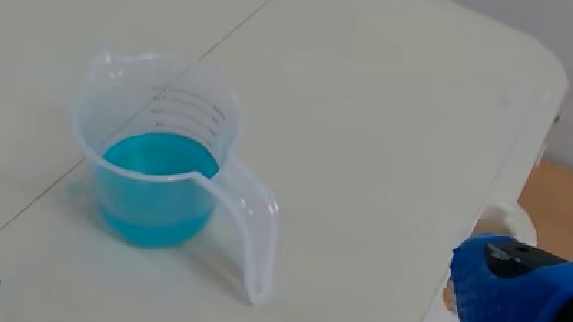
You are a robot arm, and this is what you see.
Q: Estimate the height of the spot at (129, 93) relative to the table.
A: roughly 66 mm
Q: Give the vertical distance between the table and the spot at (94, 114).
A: roughly 60 mm
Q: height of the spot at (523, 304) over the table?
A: roughly 238 mm
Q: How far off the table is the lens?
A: roughly 315 mm
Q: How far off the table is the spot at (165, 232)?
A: roughly 19 mm
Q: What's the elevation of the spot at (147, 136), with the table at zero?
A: roughly 34 mm
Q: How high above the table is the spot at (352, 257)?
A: roughly 0 mm
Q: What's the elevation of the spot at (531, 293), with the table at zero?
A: roughly 240 mm
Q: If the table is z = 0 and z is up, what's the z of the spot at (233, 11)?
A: roughly 0 mm
